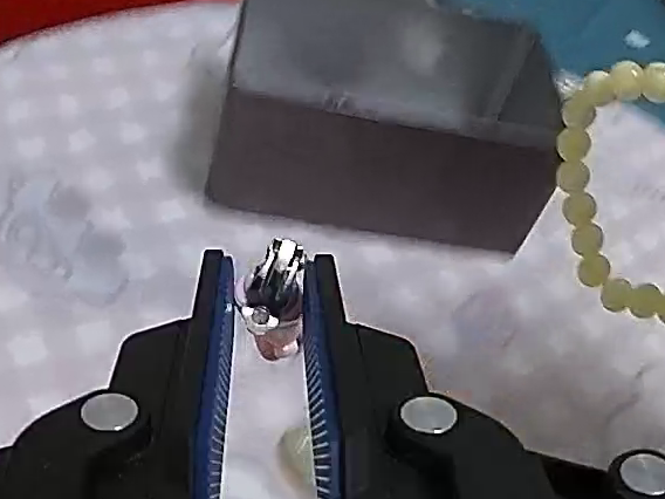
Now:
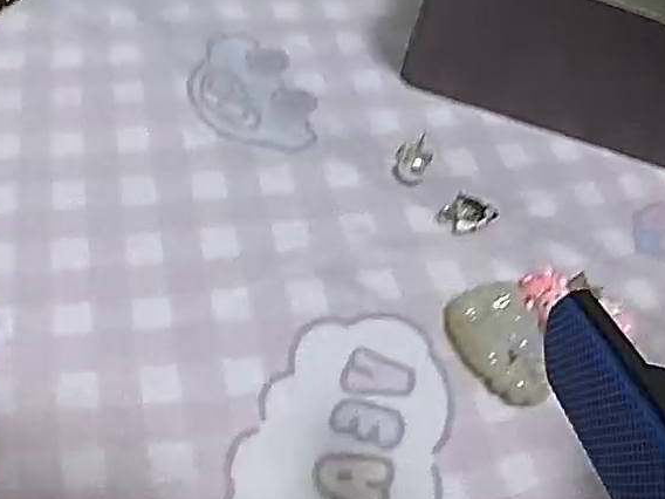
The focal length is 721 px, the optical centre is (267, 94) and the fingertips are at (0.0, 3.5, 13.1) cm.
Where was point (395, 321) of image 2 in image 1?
[231, 462]
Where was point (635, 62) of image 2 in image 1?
[438, 163]
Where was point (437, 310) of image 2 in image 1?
[270, 445]
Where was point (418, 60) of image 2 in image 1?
[222, 179]
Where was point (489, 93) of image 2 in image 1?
[298, 204]
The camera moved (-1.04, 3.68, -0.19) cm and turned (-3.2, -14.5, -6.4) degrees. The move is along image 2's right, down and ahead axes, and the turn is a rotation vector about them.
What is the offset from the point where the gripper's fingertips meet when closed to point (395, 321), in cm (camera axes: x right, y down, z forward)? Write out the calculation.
In image 1: (231, 462)
Lens distortion: too large to triangulate
Depth by eye ≈ 21.7 cm
Right of the camera ≈ 4.0 cm
Down from the camera ≈ 7.2 cm
Offset = (right, down, depth) - fingertips = (4.0, 7.2, 21.7) - (0.0, 3.5, 13.1) = (4.0, 3.7, 8.6) cm
Would closing now pinch that exact spot? no
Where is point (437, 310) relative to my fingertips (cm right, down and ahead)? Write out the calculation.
In image 1: (270, 445)
Lens distortion: too large to triangulate
Depth by eye ≈ 22.2 cm
Right of the camera ≈ 5.5 cm
Down from the camera ≈ 7.0 cm
Offset = (right, down, depth) - fingertips = (5.5, 7.0, 22.2) - (0.0, 3.5, 13.1) = (5.5, 3.5, 9.1) cm
Would closing now pinch that exact spot? no
